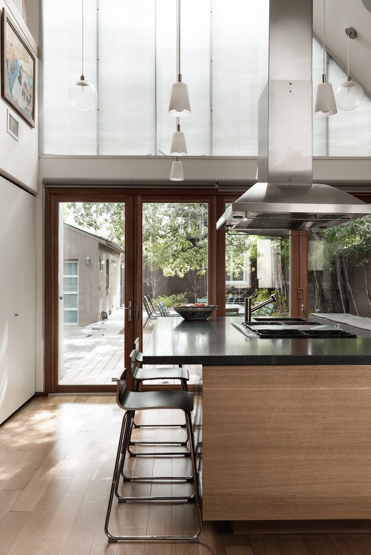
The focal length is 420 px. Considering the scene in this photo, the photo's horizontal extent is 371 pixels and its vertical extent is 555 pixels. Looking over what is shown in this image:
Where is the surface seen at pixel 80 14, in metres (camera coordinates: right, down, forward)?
(-1.18, -2.95, 4.74)

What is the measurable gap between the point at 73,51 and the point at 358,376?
14.9 feet

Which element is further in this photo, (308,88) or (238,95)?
(238,95)

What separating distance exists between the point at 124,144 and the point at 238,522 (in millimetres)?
3895

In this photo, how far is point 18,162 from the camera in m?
4.02

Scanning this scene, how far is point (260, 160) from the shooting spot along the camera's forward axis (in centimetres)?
295

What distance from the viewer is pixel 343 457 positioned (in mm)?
2102

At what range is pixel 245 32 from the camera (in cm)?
482

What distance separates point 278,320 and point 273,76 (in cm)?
180

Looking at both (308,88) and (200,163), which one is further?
(200,163)

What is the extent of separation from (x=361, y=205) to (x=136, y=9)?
3698mm

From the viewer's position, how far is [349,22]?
409 cm

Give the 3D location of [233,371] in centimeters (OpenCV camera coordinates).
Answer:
(24, 46, 207)

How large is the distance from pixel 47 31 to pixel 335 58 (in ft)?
10.7

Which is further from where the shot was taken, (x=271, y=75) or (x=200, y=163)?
(x=200, y=163)

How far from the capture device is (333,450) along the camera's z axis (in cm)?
210

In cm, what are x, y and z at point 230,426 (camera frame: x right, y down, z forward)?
(22, 74, 209)

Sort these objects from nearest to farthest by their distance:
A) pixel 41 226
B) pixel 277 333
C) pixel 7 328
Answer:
pixel 277 333
pixel 7 328
pixel 41 226

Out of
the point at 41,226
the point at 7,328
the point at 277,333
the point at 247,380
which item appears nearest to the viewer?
the point at 247,380

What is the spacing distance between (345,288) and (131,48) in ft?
12.0

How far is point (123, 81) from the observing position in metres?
4.77

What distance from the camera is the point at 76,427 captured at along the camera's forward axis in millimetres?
3697

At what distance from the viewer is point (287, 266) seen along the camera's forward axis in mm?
4871
